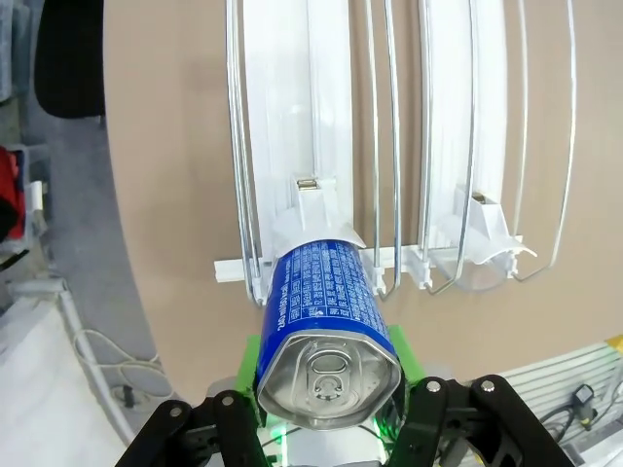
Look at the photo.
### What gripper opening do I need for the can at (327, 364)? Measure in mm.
about 45 mm

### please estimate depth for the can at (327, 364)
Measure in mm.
about 117 mm

